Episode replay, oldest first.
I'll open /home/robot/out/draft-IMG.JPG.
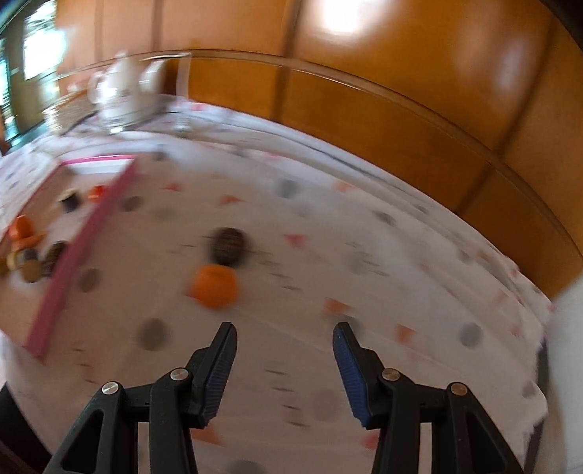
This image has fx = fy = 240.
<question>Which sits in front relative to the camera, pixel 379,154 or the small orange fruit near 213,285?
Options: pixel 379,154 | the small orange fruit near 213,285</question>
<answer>the small orange fruit near 213,285</answer>
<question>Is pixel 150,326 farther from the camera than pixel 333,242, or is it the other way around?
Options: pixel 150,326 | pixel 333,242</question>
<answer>pixel 333,242</answer>
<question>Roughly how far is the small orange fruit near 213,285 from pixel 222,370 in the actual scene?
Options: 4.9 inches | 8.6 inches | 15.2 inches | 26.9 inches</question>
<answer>4.9 inches</answer>
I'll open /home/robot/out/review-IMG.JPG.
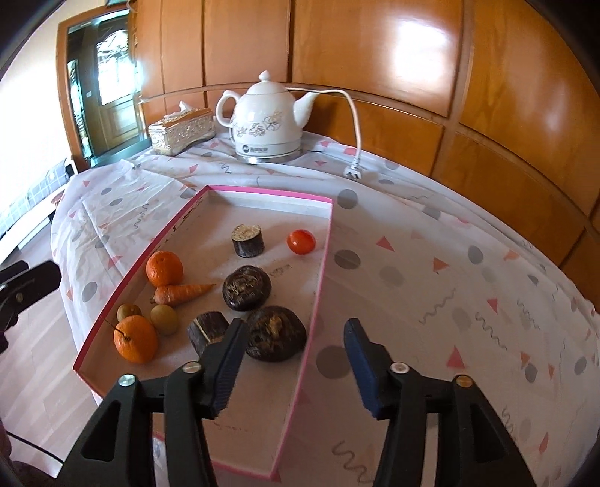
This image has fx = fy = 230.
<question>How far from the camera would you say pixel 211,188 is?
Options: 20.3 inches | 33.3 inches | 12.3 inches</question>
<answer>12.3 inches</answer>
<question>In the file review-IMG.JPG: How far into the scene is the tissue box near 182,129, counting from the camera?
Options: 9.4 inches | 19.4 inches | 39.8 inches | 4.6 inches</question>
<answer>19.4 inches</answer>
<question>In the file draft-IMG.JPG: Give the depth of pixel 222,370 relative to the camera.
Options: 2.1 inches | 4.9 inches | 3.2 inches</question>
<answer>3.2 inches</answer>
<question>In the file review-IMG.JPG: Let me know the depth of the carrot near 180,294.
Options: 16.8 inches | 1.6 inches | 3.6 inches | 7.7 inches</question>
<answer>7.7 inches</answer>
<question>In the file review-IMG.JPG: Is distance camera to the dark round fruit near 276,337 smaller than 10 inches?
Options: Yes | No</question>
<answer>Yes</answer>
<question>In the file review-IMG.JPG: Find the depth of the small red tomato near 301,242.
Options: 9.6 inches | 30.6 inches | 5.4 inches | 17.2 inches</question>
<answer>9.6 inches</answer>
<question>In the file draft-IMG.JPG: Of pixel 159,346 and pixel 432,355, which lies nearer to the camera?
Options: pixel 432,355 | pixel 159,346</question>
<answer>pixel 159,346</answer>
